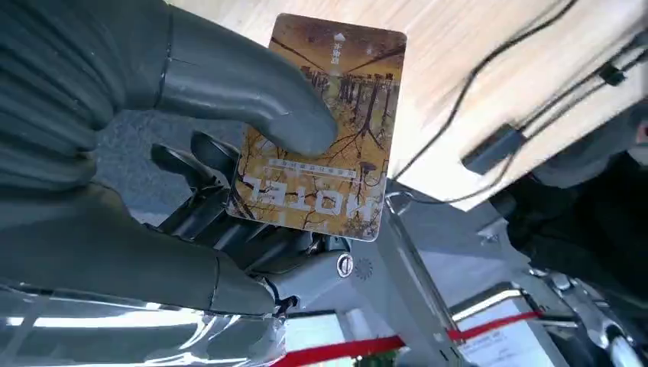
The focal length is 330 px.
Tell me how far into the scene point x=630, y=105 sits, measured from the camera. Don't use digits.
Forty-five centimetres.

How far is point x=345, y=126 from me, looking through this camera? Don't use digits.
Twelve centimetres.

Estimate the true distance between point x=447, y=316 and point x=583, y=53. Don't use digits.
One hundred sixty-six centimetres.

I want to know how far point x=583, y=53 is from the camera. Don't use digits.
Thirty-four centimetres.

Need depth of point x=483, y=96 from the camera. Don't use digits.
Thirty-five centimetres.

